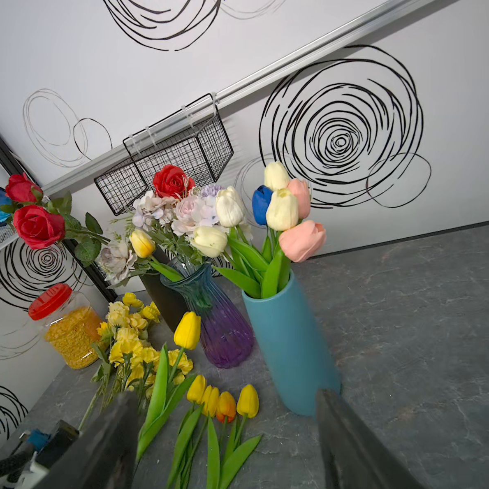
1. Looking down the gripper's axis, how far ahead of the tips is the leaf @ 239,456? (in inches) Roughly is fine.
Something like 7 inches.
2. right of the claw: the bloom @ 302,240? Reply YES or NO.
YES
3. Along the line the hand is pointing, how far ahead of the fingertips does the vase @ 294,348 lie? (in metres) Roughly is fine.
Approx. 0.20 metres.
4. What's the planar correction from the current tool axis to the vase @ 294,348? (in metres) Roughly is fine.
Move 0.08 metres right and 0.18 metres down.
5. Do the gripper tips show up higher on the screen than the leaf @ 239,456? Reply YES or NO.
YES.
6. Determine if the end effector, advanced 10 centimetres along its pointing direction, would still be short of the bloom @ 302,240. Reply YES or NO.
YES
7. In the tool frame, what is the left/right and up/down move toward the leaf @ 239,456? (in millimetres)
Shift 17 millimetres right and 351 millimetres down.
